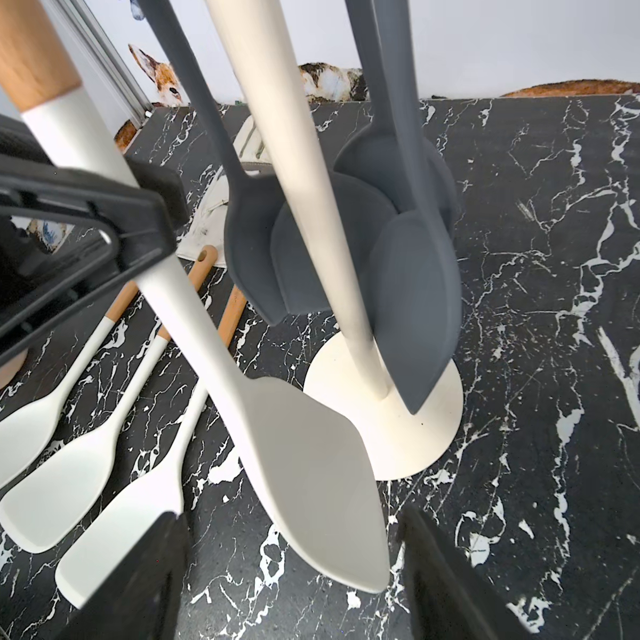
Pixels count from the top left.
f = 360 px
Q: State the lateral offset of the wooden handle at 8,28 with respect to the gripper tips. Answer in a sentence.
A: For the fingers to line up with the wooden handle at 8,28, the hand should shift 0.055 m to the left.
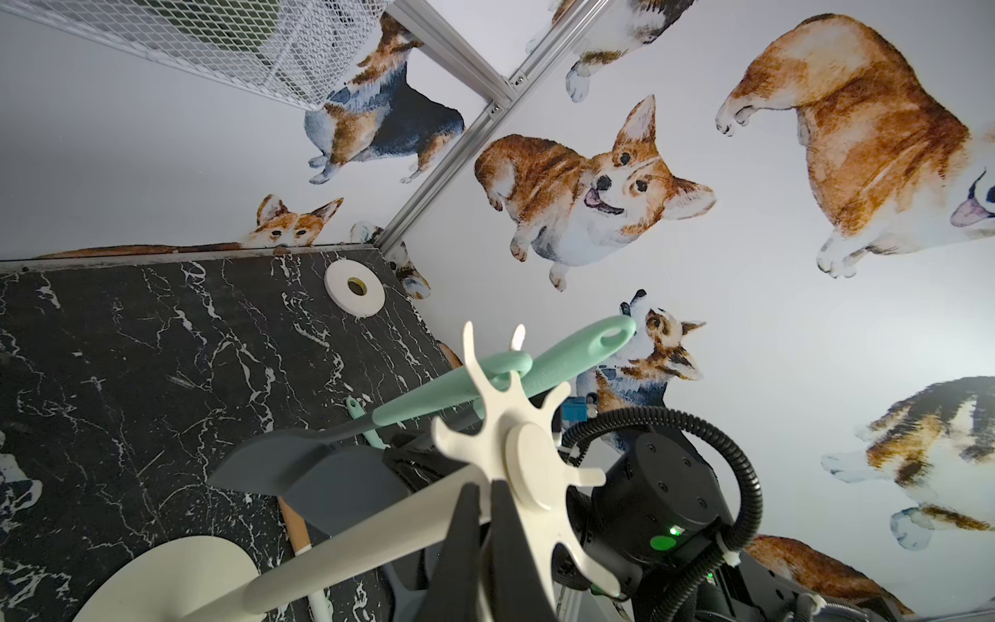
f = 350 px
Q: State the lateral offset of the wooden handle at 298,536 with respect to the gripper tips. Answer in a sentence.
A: For the fingers to line up with the wooden handle at 298,536, the hand should shift 0.209 m to the left.
